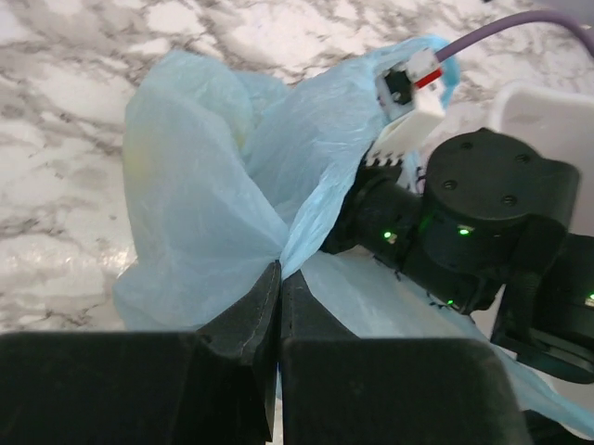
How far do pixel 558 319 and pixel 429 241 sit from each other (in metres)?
0.084

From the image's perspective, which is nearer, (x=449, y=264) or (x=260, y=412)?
(x=260, y=412)

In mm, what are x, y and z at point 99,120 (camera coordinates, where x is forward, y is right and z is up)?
(326, -181, 96)

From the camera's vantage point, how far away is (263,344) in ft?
0.241

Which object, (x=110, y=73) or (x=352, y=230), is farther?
(x=110, y=73)

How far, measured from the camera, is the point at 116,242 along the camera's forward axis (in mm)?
314

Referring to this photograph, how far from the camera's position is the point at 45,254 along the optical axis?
290mm

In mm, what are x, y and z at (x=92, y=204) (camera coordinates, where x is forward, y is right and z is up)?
(311, -179, 19)

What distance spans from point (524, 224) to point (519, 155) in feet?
0.121

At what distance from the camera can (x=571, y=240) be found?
0.217 meters

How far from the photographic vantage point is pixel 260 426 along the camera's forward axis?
0.071 meters

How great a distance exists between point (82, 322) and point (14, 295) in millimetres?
52

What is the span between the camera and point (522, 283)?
0.193 meters

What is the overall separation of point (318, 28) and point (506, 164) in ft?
1.184

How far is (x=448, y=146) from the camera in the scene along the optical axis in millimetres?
193

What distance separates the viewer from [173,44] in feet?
1.209

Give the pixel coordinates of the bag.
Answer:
(204, 185)

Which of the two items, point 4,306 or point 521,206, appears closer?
point 521,206
